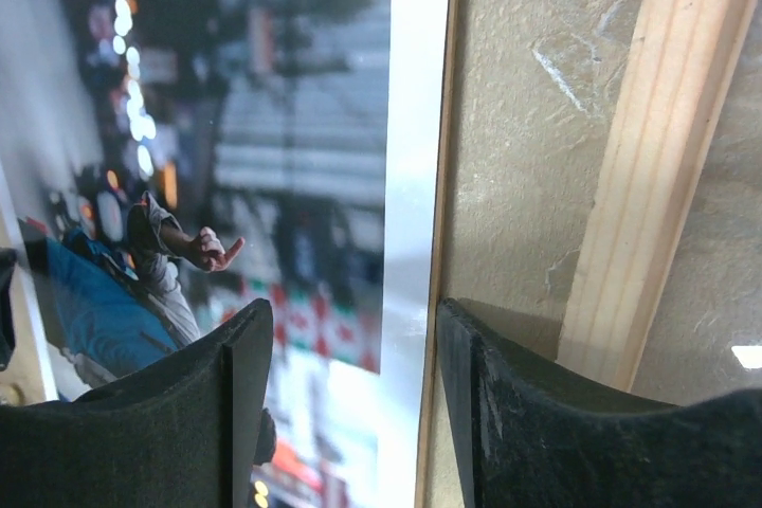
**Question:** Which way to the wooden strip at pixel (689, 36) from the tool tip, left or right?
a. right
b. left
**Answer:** a. right

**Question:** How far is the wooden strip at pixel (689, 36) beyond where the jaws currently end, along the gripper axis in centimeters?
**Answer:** 1.5 centimetres

